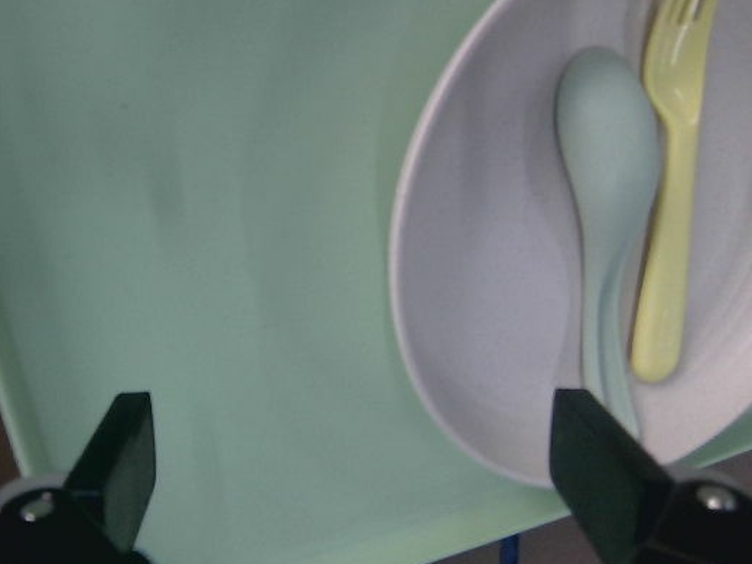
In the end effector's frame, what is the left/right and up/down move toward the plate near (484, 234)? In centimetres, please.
right by 4.7, up by 2.9
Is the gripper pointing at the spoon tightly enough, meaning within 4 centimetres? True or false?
false
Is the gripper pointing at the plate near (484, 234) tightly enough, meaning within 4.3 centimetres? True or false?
false
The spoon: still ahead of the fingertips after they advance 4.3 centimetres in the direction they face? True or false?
true
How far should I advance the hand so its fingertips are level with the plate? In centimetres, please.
7.2
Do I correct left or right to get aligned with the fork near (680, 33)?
right
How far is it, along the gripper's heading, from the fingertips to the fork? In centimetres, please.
8.2
